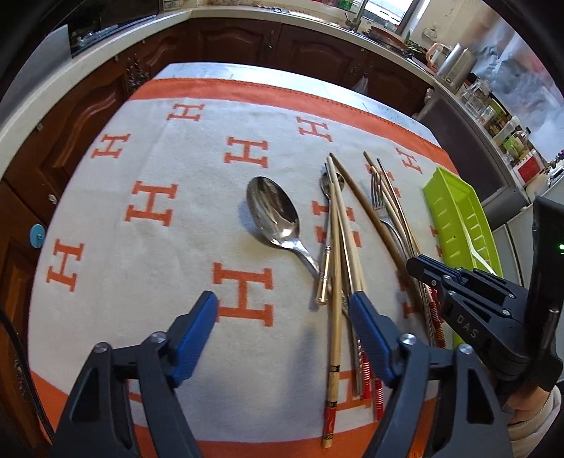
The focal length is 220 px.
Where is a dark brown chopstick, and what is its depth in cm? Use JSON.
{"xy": [373, 218], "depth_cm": 21.6}
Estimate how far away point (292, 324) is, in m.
0.155
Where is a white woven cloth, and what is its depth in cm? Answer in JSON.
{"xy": [158, 254], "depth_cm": 15.3}
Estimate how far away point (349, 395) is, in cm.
13.7
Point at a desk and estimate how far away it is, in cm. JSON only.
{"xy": [211, 70], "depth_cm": 30.6}
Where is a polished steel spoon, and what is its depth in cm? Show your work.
Location: (273, 215)
Edge pixels: (262, 234), (298, 219)
Apparent size = sqrt((298 - 262)^2 + (234 - 219)^2) = 39 px
Physical size: about 3.2 cm
Depth = focal length * physical size / apparent size = 220 * 3.2 / 39 = 18.1 cm
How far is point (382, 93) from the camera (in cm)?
75.0
